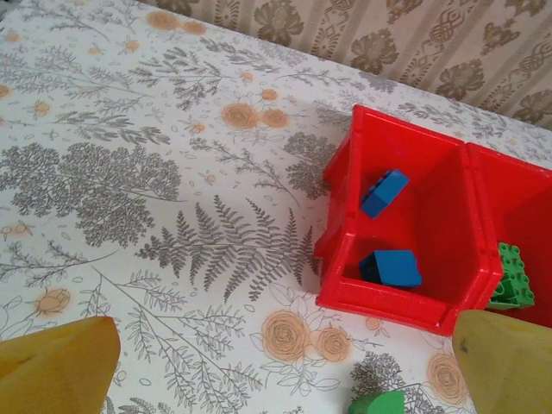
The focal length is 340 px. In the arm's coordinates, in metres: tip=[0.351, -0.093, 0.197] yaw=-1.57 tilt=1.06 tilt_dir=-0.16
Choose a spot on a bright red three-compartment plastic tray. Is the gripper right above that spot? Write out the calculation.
Bright red three-compartment plastic tray: pixel (388, 302)
Where the gripper would land: (216, 389)
Error right in the picture ≈ 0.125 m
Error up in the picture ≈ 0.060 m
Picture right, in the arm's axes = (cos(yaw), sin(yaw)) = (cos(-1.57), sin(-1.57)) = (0.001, -1.000)
Picture up, in the arm's axes = (-sin(yaw), cos(yaw)) = (1.000, 0.001)
Move = error right · picture right + error up · picture up = 0.125 · (0.001, -1.000) + 0.060 · (1.000, 0.001) = (0.060, -0.125) m
New position = tip + move = (0.351, -0.093) + (0.060, -0.125) = (0.411, -0.218) m
Length of the move = √(0.060² + (-0.125)²) = 0.139 m
Lined up (within 0.02 m)? 0.139 ≥ 0.02, so no
